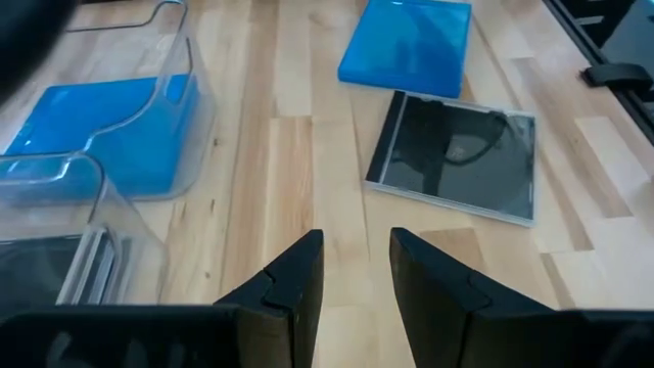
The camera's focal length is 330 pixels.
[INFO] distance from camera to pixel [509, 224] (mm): 281
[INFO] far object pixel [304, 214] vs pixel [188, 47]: pixel [188, 47]
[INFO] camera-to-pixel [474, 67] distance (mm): 401
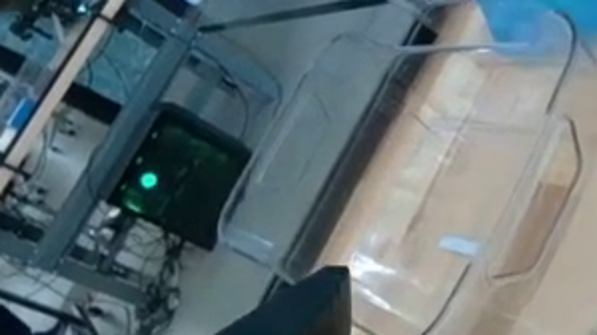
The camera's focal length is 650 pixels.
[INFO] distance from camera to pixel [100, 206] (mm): 2969
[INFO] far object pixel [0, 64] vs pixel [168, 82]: pixel [0, 64]
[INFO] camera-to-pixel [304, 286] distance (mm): 97
